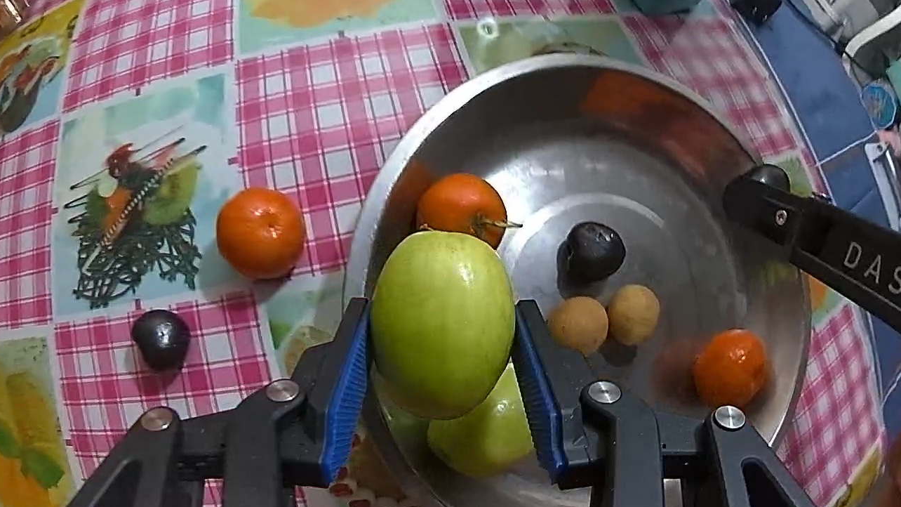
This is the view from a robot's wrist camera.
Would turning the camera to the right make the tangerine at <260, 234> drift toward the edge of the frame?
yes

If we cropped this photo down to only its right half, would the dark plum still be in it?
no

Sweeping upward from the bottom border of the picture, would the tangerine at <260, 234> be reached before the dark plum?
no

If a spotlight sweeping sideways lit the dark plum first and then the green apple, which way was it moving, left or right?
right

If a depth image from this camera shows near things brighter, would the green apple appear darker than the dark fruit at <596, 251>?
no

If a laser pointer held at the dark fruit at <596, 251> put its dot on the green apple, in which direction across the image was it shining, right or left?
left

